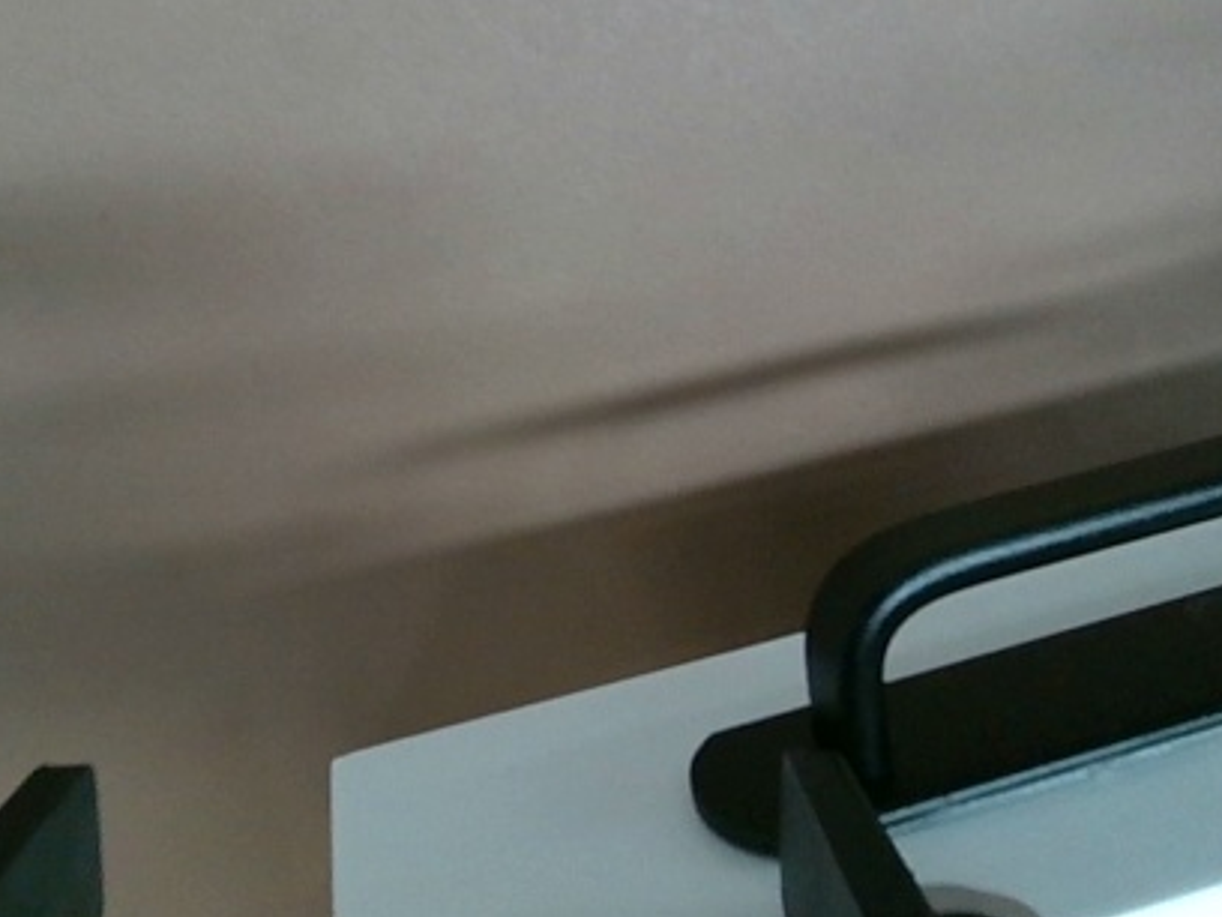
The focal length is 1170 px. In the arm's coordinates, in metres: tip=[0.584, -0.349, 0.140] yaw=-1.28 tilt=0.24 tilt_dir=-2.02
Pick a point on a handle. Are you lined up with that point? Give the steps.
Handle: pixel (1001, 537)
Spot straight below the gripper: (381, 450)
Error right in the image ≈ 0.074 m
Error up in the image ≈ 0.036 m (as if seen from straight overhead; perspective puts the point's pixel below the landing spot)
Image right, in the arm's axes = (cos(yaw), sin(yaw)) = (cos(-1.28), sin(-1.28)) = (0.287, -0.958)
Image up, in the arm's axes = (-sin(yaw), cos(yaw)) = (0.958, 0.287)
Move = error right × image right + error up × image up = 0.074 × (0.287, -0.958) + 0.036 × (0.958, 0.287) = (0.056, -0.061) m
New position = tip + move = (0.584, -0.349) + (0.056, -0.061) = (0.640, -0.410) m
Distance to move = √(0.056² + (-0.061)²) = 0.083 m
Lined up (within 0.02 m)? 0.083 ≥ 0.02, so no
